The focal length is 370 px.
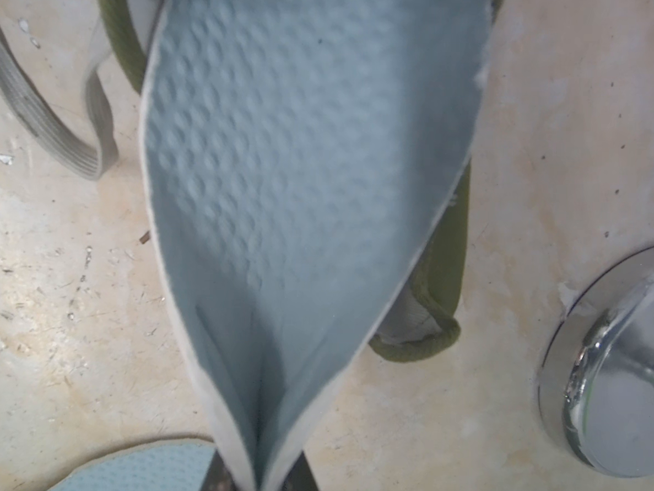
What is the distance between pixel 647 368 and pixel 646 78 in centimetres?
15.5

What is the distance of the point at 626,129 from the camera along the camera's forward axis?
231mm

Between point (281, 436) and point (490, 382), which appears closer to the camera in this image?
point (281, 436)

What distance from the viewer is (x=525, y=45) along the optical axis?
195 mm

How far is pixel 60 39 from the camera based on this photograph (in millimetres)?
125

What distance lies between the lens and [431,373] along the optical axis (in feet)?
0.78

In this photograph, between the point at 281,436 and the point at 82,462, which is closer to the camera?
the point at 281,436

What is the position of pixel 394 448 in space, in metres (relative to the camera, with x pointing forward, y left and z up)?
(0.247, -0.039, -0.118)

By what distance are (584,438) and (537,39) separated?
0.713 ft

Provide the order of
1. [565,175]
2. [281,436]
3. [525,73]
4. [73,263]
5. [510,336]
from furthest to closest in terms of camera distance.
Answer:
[510,336]
[565,175]
[525,73]
[73,263]
[281,436]

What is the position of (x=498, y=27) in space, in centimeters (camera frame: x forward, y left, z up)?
(18.7, -7.8, 9.5)

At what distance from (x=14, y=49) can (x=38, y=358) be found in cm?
12.8

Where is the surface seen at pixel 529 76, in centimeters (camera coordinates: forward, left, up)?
(20.1, -9.7, 7.8)

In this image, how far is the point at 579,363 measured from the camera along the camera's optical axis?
255mm

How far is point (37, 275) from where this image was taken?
147 mm

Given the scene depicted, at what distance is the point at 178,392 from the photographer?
0.613 feet

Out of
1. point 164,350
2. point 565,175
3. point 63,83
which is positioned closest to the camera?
point 63,83

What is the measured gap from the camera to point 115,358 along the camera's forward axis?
170 mm

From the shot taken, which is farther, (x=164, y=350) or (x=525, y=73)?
(x=525, y=73)

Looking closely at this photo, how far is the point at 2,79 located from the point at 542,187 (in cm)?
26.2

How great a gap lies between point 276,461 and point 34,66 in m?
0.16

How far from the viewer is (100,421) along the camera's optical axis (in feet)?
0.58

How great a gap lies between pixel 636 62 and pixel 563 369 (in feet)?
0.54
